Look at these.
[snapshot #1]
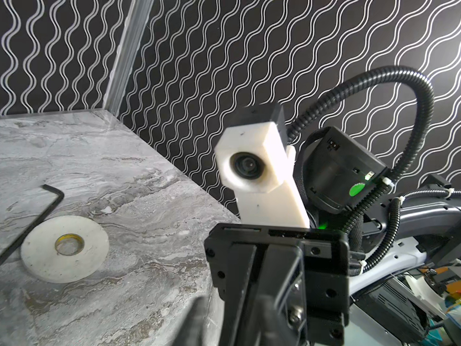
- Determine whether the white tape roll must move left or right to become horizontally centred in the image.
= right
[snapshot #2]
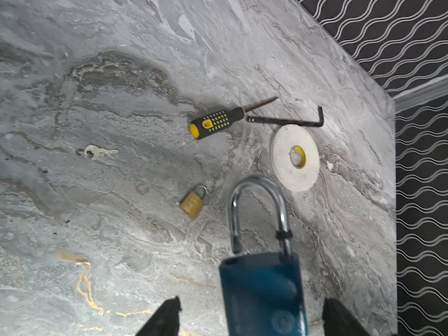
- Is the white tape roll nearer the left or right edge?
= right
